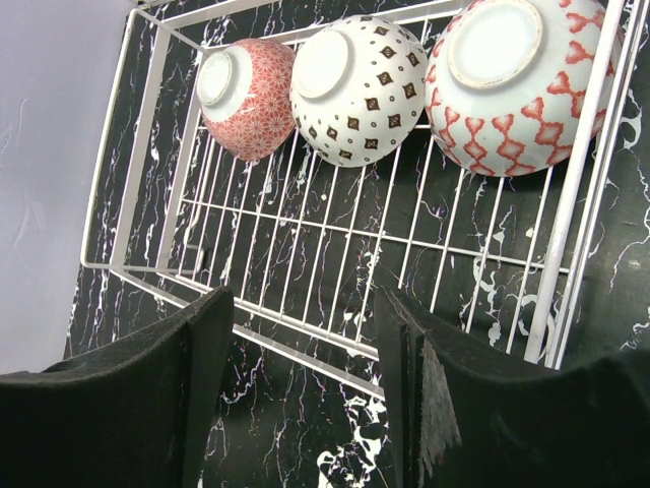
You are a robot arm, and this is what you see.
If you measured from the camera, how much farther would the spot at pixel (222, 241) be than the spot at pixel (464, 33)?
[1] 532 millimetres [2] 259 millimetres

[2] 259 millimetres

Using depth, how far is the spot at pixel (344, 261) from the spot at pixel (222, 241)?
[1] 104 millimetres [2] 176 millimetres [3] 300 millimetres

[2] 176 millimetres

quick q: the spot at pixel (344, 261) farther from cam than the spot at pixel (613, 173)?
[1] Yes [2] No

[1] Yes

